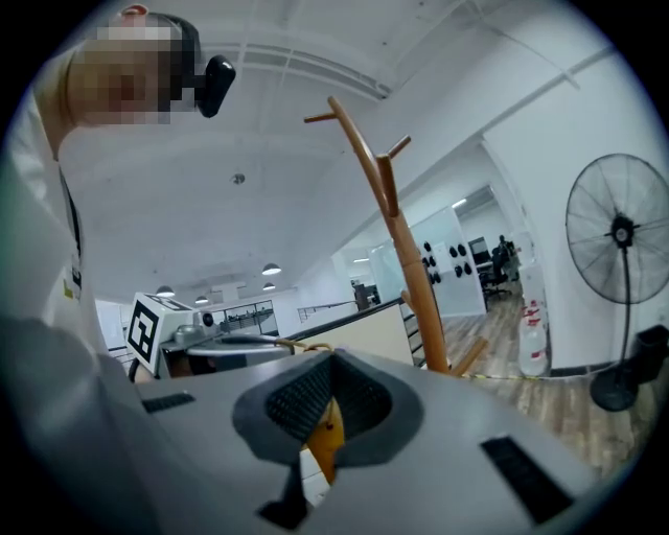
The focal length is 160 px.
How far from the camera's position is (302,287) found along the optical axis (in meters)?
6.287

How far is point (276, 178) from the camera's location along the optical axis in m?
2.652

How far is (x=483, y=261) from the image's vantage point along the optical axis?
4.843 meters

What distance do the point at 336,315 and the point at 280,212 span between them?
275.0 centimetres

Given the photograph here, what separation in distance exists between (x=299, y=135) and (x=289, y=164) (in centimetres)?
58.4

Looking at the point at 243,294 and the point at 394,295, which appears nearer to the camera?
the point at 394,295

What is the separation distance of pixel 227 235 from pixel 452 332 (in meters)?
5.542

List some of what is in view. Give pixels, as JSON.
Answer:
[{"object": "handle", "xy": [326, 438]}]

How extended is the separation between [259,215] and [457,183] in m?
4.434

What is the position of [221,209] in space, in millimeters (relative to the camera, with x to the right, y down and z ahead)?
(-2458, -1281, 2814)

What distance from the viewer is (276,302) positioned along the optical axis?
6.007 metres

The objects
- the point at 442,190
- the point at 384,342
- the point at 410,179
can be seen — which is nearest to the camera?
the point at 384,342

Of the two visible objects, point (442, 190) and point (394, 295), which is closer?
point (442, 190)

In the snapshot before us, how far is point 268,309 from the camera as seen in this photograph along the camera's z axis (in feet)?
19.545

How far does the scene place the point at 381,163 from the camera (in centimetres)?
16.5

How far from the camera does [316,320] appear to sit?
258.6 cm

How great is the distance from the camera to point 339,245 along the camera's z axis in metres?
3.200

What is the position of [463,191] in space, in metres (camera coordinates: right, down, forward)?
(2.543, -1.553, 2.453)
